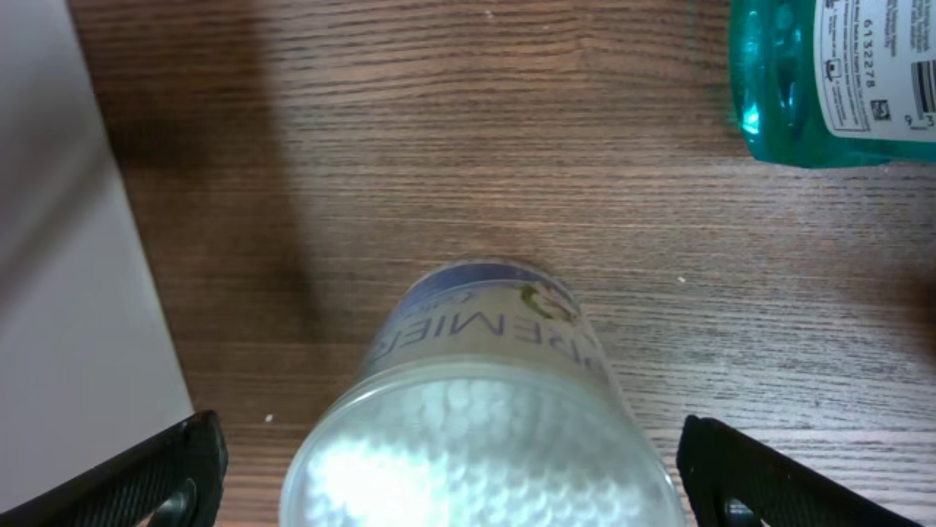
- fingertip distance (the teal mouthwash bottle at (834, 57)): 4 in.
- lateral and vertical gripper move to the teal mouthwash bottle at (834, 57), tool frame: Right by 3 in / up by 3 in.
